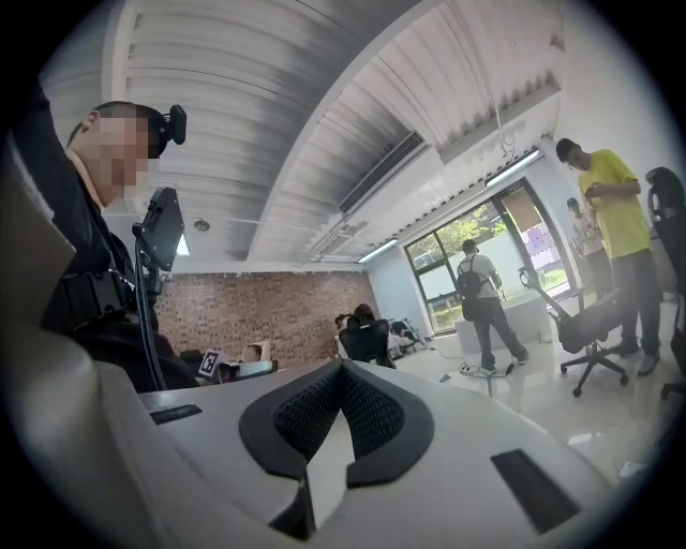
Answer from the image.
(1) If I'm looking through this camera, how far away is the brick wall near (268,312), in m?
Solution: 5.00 meters
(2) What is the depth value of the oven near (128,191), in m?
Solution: This photo doesn't show any oven.
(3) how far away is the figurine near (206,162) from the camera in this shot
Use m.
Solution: I don't see a figurine.
